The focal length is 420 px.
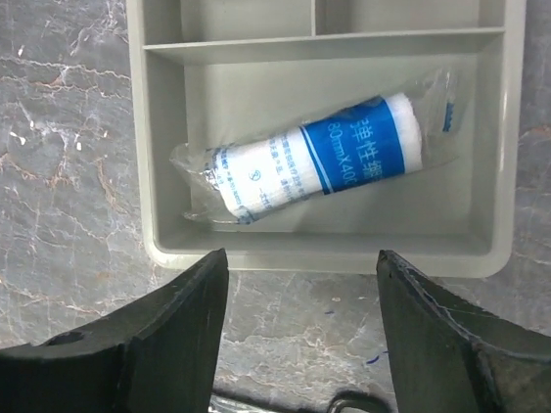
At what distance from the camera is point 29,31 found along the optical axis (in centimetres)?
21.4

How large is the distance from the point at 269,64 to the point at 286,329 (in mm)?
126

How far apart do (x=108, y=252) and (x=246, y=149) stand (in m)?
0.100

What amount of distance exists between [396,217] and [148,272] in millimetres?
127

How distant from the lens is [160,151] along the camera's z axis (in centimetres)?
17.9

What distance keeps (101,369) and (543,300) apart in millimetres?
189

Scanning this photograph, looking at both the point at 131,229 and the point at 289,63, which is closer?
the point at 289,63

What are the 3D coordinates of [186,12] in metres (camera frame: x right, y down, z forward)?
(-0.040, -0.088, 0.196)

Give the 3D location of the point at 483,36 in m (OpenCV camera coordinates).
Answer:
(0.074, -0.060, 0.144)

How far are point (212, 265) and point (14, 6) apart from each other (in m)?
0.179

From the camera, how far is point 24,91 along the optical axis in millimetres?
219

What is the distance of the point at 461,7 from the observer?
0.170 meters

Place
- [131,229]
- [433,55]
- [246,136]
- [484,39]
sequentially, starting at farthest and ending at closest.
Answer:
[131,229] → [246,136] → [433,55] → [484,39]

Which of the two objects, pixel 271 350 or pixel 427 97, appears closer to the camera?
pixel 427 97

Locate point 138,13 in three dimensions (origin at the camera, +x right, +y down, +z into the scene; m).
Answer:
(-0.052, -0.073, 0.165)

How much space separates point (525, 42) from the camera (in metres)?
0.167

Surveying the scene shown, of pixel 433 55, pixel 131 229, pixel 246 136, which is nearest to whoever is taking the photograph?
pixel 433 55

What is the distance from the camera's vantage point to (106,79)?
0.685 feet

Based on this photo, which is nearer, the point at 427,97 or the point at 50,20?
the point at 427,97

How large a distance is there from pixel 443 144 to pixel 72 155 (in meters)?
0.179

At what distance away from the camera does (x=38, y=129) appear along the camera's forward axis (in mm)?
221

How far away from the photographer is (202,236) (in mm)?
189

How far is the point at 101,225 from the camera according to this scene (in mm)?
221
